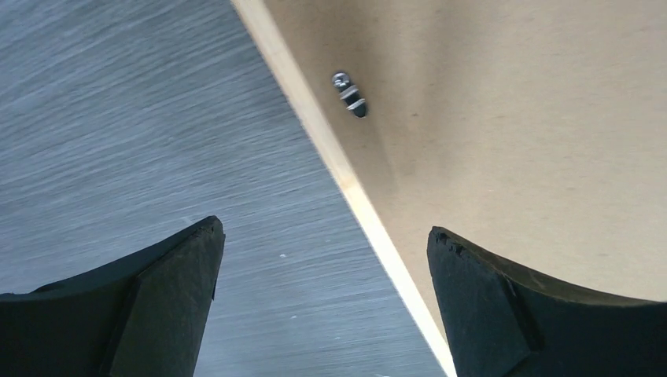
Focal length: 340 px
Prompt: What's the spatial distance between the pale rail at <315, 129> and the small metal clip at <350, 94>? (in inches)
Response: The pale rail at <315, 129> and the small metal clip at <350, 94> sit about 0.9 inches from each other.

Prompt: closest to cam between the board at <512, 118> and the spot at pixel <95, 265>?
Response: Between the spot at pixel <95, 265> and the board at <512, 118>, the nearer to the camera turns out to be the board at <512, 118>.

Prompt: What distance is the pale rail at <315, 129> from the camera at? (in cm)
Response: The camera sees the pale rail at <315, 129> at a depth of 16.7 centimetres.

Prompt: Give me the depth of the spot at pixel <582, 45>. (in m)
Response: The spot at pixel <582, 45> has a depth from the camera of 0.145 metres.

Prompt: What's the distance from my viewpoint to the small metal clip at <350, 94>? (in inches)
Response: From the viewpoint of this photo, the small metal clip at <350, 94> is 6.4 inches away.

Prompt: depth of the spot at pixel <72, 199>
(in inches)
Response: Relative to the camera, the spot at pixel <72, 199> sits at a depth of 8.8 inches.

